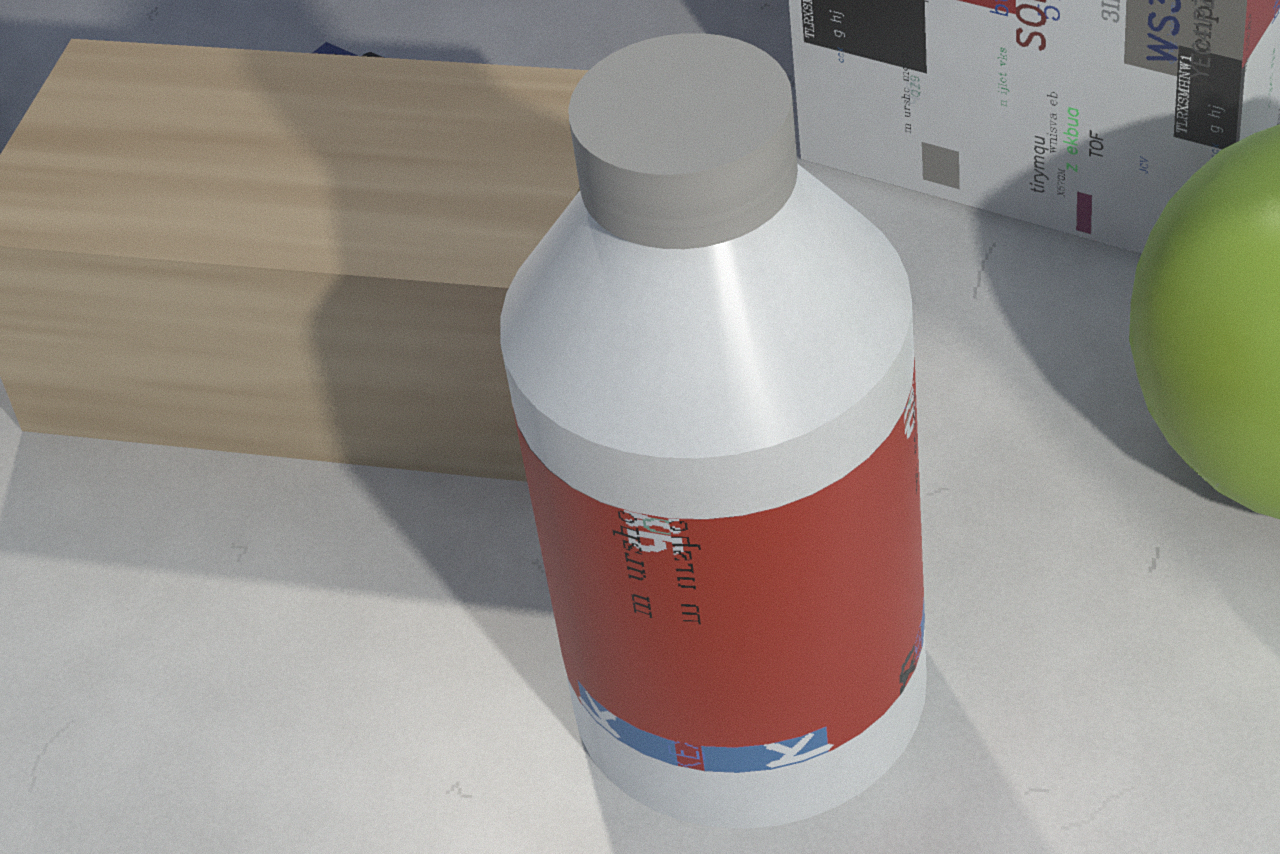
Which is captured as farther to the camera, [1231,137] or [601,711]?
[1231,137]

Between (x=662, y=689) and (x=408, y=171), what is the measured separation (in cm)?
11.9

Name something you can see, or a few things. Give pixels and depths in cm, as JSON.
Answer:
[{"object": "block", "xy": [277, 250], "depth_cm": 44.5}]

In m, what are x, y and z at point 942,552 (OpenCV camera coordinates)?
(0.053, 0.022, 0.445)

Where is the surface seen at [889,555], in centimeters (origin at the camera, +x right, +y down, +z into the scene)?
(3.7, 1.9, 38.0)

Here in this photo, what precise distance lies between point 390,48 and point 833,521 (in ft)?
0.781

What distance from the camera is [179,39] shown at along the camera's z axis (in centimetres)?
57.5

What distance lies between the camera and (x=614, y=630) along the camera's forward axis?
38.2cm

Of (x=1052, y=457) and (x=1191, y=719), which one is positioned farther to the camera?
(x=1052, y=457)

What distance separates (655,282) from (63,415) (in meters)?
0.180

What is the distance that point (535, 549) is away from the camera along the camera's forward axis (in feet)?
1.493

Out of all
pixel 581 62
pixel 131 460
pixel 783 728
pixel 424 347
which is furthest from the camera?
pixel 581 62

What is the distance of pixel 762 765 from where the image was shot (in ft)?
1.301

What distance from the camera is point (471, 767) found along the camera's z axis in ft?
1.387

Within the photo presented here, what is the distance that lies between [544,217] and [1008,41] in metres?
0.096

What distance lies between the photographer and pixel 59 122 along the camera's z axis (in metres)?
0.477

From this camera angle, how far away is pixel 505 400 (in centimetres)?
45.2

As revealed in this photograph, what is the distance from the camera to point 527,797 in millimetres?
417
